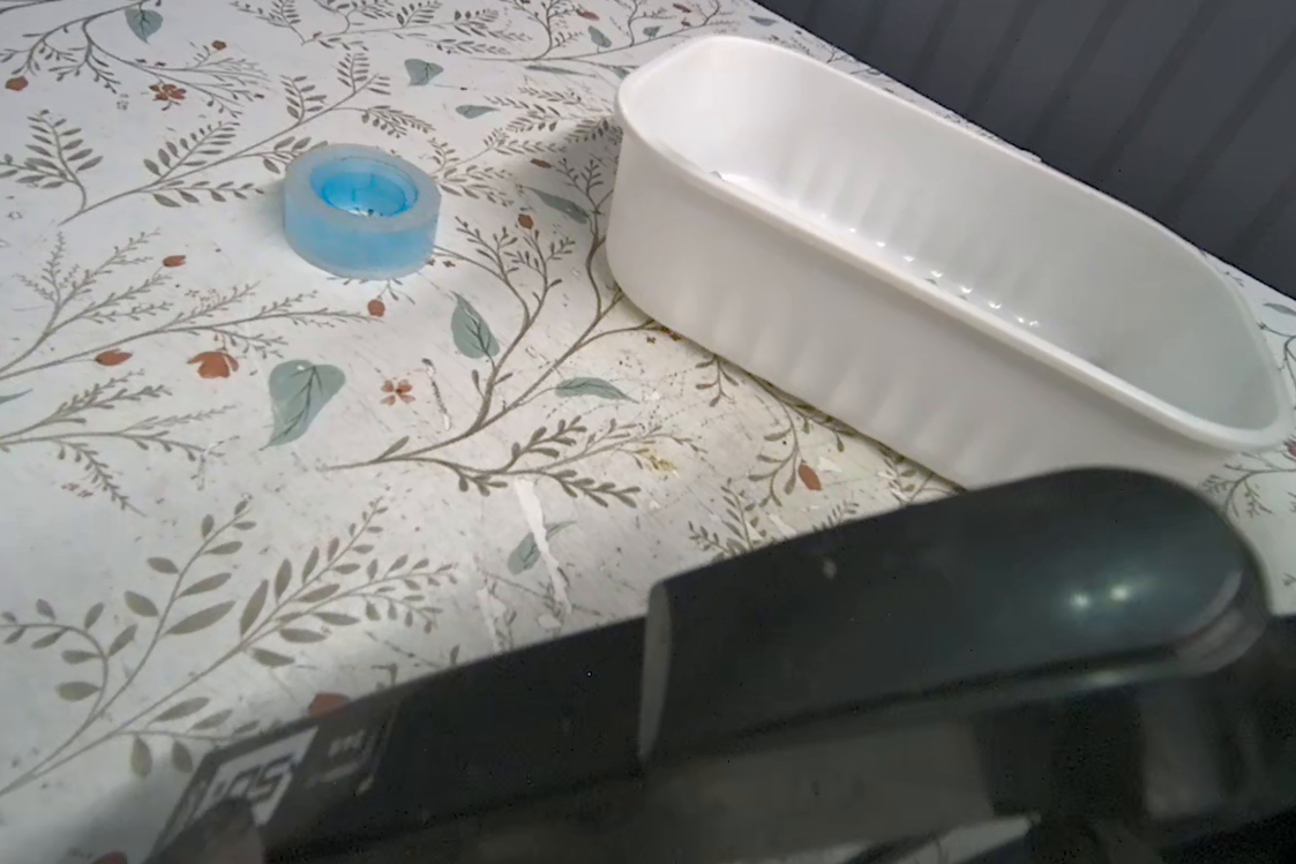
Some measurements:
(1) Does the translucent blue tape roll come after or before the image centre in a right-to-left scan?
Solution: after
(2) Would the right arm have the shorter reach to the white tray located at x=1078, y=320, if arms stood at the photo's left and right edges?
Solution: yes
